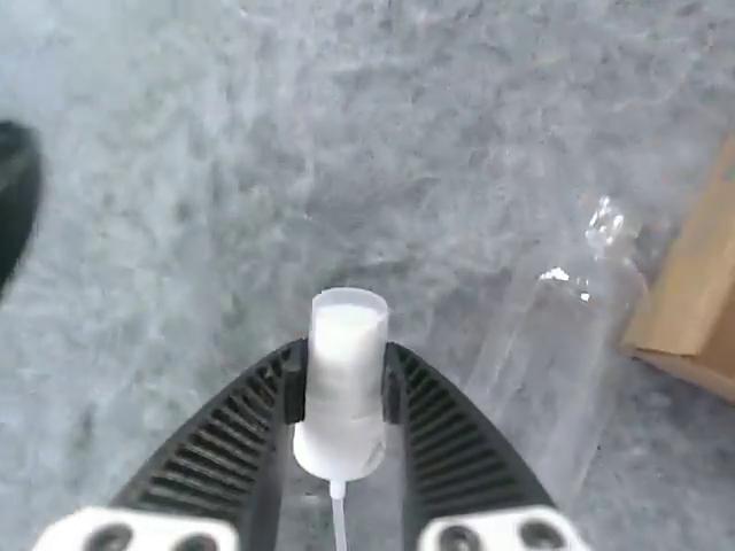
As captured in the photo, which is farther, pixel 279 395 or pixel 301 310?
pixel 301 310

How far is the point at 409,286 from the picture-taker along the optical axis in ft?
0.654

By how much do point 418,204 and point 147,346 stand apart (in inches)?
5.08

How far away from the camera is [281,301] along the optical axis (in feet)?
0.689

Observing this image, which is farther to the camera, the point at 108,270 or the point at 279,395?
the point at 108,270

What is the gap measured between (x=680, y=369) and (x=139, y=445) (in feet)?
0.681

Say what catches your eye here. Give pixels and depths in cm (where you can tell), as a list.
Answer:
- uncapped bottle (563, 367): 18.6 cm
- cardboard box (689, 299)

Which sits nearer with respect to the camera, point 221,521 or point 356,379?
point 221,521

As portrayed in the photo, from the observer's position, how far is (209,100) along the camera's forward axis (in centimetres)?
22.6

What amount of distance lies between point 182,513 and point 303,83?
0.595 ft

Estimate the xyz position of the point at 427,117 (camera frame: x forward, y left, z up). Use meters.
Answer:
(0.204, -0.020, 0.063)

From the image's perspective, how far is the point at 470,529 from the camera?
7.6 cm

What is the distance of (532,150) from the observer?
195mm

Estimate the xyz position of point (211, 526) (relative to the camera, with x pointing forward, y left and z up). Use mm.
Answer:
(74, 24, -36)

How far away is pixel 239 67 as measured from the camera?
8.83 inches

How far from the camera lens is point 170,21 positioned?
0.768 ft

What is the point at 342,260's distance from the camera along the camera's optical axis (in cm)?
20.6

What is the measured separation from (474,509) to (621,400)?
12.0 centimetres
